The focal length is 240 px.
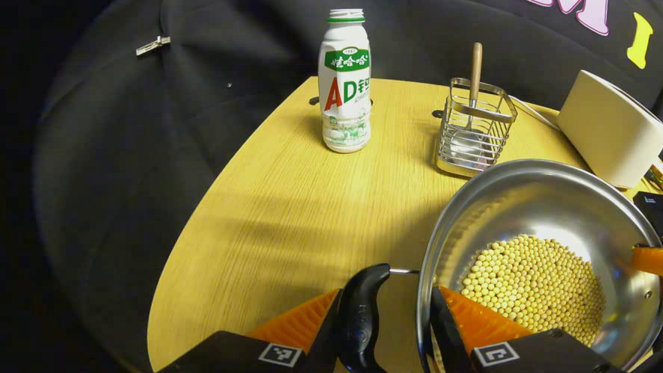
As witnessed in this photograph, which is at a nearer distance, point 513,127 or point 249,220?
point 249,220

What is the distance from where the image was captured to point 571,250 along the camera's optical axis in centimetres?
14.7

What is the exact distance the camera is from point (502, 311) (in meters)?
0.130

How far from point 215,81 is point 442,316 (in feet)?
2.284

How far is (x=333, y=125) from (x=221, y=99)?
478mm

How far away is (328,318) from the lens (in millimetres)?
101

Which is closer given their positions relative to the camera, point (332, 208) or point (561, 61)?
point (332, 208)

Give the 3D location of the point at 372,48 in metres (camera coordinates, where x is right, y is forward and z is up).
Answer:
(0.076, 0.489, 0.377)

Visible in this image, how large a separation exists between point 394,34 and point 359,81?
0.374m

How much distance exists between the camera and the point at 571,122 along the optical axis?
0.900 feet

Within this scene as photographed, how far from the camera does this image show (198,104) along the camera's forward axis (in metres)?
0.534

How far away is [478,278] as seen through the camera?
15.7cm

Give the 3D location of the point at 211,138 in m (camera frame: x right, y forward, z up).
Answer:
(-0.342, 0.598, 0.142)

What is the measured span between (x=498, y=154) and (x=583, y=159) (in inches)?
10.11

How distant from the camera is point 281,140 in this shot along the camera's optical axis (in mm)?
324

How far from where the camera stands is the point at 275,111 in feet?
1.278

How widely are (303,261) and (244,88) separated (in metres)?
0.573

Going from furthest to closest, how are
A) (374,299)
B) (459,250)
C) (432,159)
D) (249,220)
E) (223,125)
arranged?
(223,125)
(432,159)
(249,220)
(459,250)
(374,299)

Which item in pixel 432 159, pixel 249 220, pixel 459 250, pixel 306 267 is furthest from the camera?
pixel 432 159

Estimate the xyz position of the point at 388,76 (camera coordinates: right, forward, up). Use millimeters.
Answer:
(128, 543, 316)

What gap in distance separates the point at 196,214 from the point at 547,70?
2.728 ft

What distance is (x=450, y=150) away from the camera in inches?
9.61

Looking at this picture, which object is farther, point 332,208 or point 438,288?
point 332,208
